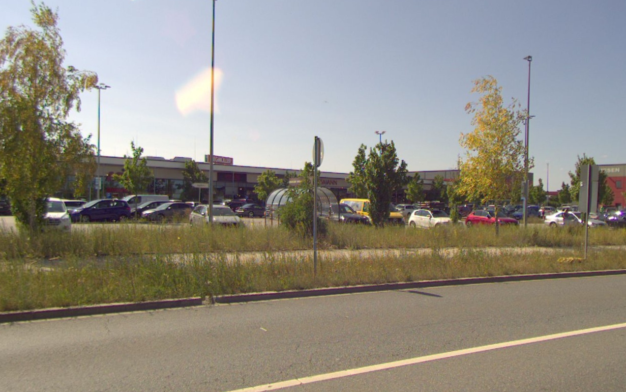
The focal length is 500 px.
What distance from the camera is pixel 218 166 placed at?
68777 millimetres

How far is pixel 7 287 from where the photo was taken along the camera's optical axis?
718 cm

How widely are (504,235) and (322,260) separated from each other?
39.2ft

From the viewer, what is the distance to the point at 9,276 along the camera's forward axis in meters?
7.38

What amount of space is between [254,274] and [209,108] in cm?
1464

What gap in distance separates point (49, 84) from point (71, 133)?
1.36 metres

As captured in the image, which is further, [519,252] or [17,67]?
[519,252]

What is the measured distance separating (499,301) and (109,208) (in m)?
30.0

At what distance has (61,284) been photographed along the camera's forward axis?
747cm

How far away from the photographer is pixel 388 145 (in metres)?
26.5

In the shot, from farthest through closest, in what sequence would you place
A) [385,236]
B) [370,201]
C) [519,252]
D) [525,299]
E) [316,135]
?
[370,201] → [385,236] → [519,252] → [316,135] → [525,299]

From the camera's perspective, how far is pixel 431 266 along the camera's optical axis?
11671 millimetres

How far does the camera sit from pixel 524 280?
10.4 m

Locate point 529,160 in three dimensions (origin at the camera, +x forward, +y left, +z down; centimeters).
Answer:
(2083, -890, -141)

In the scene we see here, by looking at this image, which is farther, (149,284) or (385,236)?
(385,236)

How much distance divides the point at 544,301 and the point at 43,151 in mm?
13266

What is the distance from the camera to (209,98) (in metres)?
22.4

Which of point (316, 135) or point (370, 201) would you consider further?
point (370, 201)

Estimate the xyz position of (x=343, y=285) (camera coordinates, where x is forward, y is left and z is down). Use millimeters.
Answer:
(8958, -548, 1541)

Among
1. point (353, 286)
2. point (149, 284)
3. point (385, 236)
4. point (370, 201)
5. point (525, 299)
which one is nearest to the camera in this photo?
point (149, 284)

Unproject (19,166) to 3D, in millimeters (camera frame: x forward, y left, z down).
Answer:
(12938, 7686, -737)

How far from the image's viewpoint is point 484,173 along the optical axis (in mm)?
21236

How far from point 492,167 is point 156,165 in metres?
54.0
